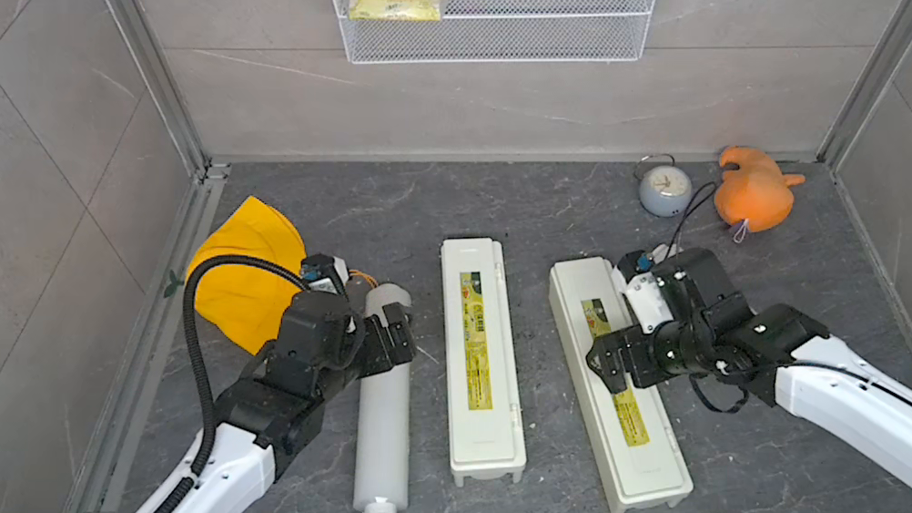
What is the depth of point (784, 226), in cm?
110.4
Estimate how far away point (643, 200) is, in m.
1.154
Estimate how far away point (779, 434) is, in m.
0.905
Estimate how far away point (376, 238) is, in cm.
112.5
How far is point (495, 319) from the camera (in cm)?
92.0
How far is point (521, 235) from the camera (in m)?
1.123
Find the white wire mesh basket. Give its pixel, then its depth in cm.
(607, 8), 89.6 cm
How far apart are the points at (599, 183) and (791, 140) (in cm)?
38.4
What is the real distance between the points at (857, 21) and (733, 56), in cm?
19.1
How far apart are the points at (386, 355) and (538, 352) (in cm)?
31.9
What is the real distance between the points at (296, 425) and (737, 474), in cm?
59.7
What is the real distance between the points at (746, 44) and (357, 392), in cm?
80.9
